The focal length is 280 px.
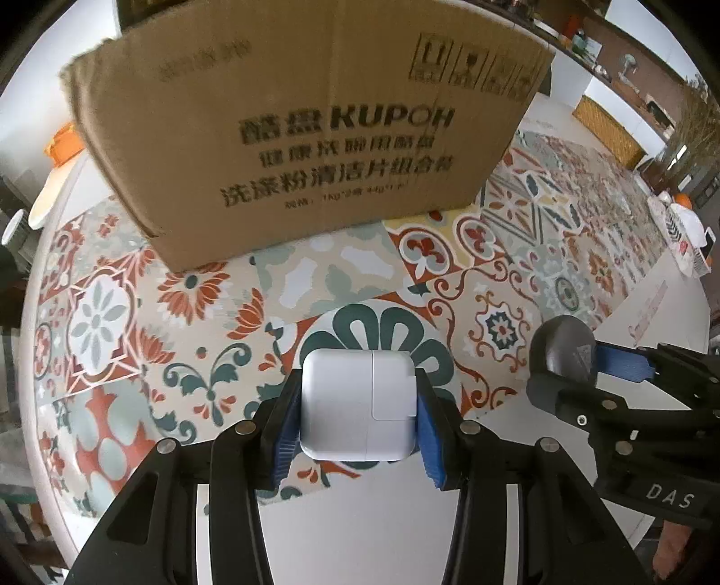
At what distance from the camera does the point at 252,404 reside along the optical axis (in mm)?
134

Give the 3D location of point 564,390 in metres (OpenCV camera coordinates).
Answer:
(0.094, 0.038, 0.095)

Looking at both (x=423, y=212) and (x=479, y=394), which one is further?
(x=423, y=212)

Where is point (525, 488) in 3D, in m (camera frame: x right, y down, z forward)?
(0.050, 0.054, 0.057)

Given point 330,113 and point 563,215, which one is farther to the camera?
point 563,215

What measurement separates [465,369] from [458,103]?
0.492ft

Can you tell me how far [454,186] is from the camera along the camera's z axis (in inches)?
6.87

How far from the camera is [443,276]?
0.587 feet

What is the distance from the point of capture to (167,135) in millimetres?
73

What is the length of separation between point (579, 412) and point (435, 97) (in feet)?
0.505

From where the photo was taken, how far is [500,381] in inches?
6.09

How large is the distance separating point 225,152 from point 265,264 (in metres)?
0.083

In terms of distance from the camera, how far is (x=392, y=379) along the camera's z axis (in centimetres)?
10.2

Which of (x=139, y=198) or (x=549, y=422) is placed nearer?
(x=139, y=198)

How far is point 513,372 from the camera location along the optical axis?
0.517ft

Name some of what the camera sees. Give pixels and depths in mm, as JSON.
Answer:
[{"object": "patterned tablecloth", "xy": [134, 324], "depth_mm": 141}]

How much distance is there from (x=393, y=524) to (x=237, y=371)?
4.82 inches

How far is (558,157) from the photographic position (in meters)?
0.305
